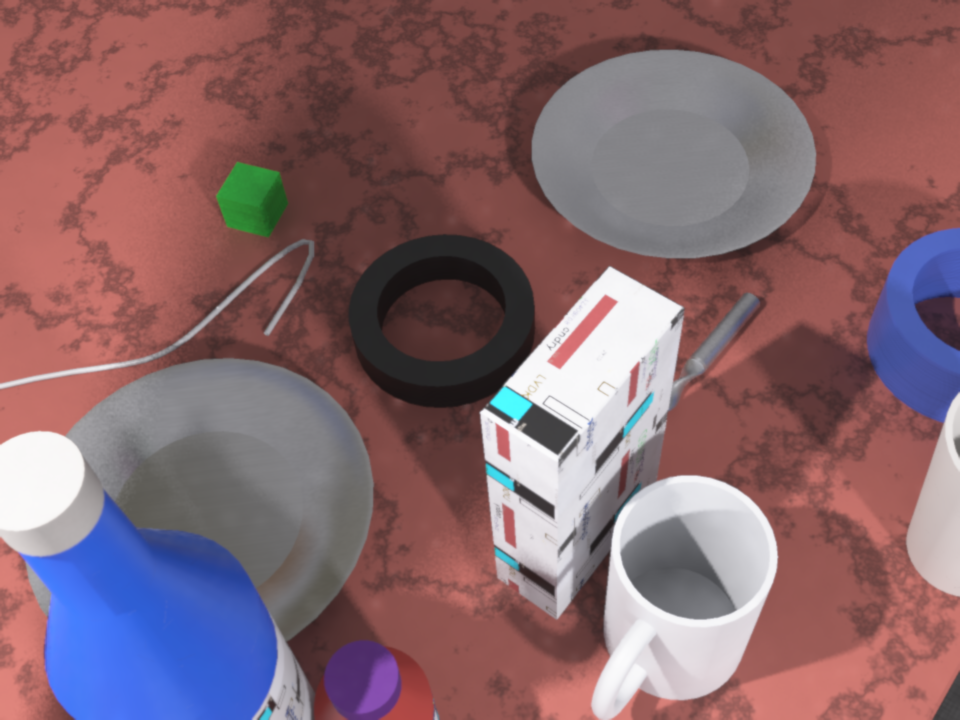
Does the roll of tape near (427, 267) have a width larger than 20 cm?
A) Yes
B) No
B
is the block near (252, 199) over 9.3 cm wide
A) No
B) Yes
A
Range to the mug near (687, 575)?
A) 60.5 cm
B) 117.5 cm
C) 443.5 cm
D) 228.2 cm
A
